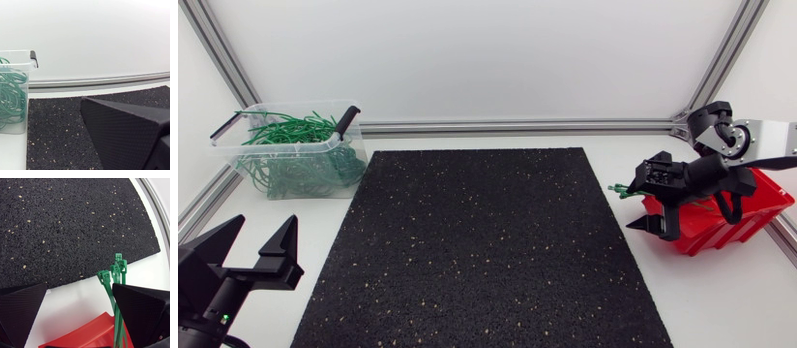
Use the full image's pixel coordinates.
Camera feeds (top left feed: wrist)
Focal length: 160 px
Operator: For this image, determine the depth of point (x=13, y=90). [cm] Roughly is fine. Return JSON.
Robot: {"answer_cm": 29}
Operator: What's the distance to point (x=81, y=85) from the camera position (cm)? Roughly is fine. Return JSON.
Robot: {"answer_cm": 65}
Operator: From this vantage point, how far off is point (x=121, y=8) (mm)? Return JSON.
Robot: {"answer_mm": 640}
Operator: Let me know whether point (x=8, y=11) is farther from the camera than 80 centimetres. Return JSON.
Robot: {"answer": false}
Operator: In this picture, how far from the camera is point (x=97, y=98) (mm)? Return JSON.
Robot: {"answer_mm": 547}
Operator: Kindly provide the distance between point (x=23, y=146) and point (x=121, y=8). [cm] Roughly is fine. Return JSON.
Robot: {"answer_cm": 64}
